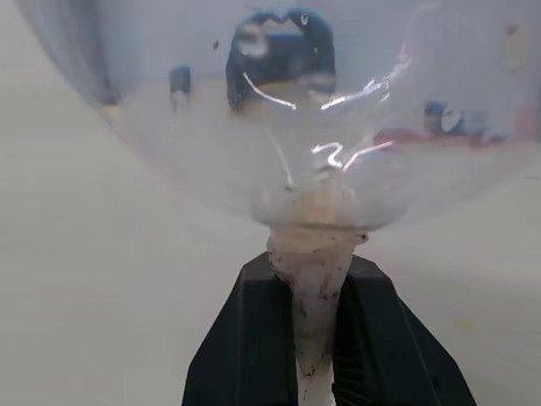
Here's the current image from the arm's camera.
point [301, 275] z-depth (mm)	74
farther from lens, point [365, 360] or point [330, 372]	point [330, 372]
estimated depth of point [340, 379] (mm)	74
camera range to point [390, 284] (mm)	77
